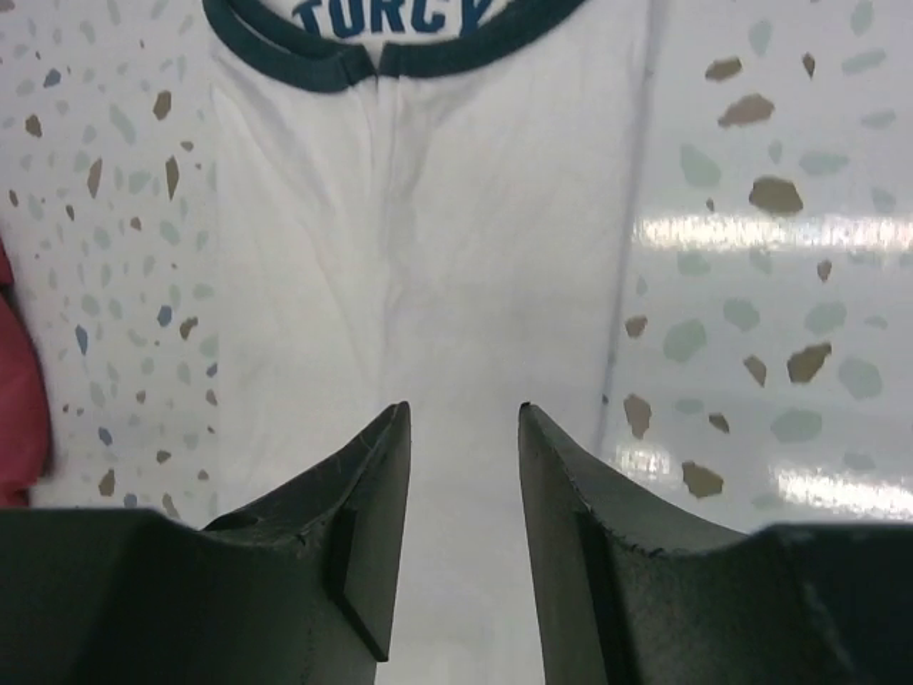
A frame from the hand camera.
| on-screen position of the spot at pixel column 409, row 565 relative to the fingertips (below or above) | below |
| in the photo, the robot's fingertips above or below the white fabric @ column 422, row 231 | below |
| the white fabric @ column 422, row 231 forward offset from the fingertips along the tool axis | 15.4 cm |
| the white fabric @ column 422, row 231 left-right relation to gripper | left |
